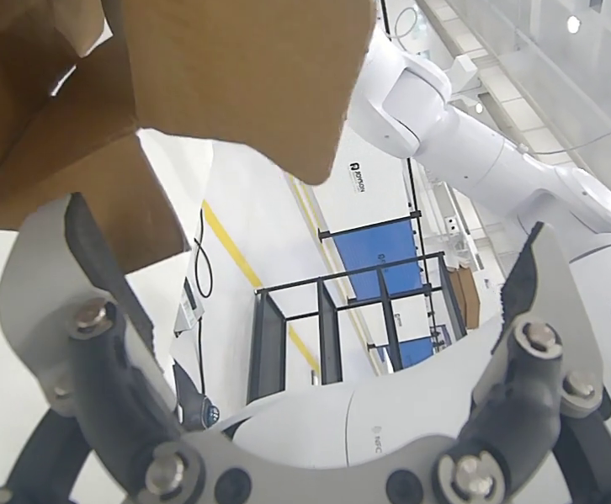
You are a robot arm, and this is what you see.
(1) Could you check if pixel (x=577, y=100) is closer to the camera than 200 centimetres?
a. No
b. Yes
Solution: a
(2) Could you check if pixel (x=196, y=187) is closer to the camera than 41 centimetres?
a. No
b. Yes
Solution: a
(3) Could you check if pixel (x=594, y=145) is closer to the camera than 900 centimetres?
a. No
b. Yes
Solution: b
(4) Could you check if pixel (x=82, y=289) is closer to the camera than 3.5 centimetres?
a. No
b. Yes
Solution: a
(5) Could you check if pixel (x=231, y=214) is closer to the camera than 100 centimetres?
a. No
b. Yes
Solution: a
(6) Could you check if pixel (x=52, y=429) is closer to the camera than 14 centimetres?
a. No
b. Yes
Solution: b
